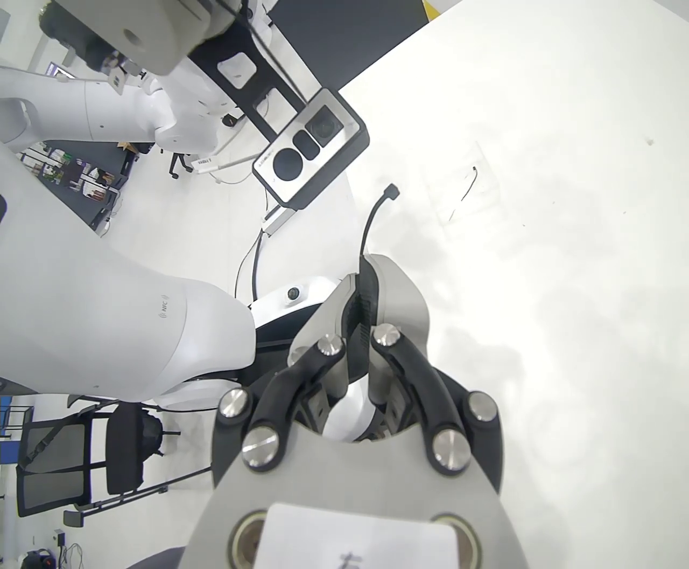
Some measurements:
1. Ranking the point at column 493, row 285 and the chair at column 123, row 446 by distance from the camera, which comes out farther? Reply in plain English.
Probably the chair at column 123, row 446.
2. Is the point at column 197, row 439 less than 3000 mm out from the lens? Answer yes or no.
yes
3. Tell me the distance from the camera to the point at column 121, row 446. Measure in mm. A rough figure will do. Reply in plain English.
About 1247 mm from the camera.
